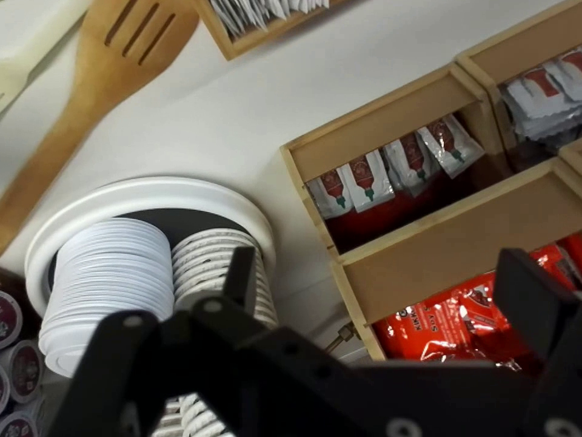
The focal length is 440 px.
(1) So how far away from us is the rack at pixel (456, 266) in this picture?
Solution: Around 26.9cm.
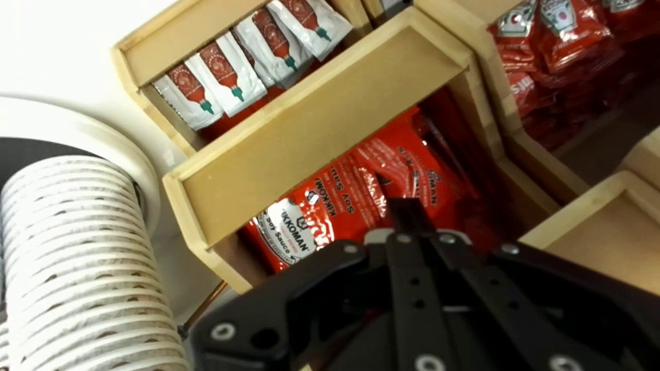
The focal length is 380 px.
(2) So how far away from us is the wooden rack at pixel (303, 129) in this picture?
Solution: Around 18.9cm.
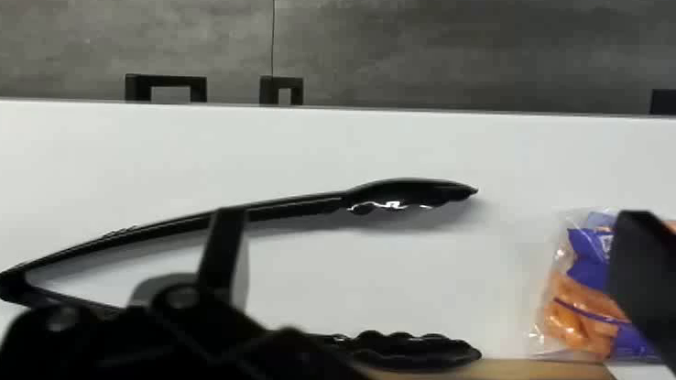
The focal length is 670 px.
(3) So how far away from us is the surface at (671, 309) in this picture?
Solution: Around 13.8cm.
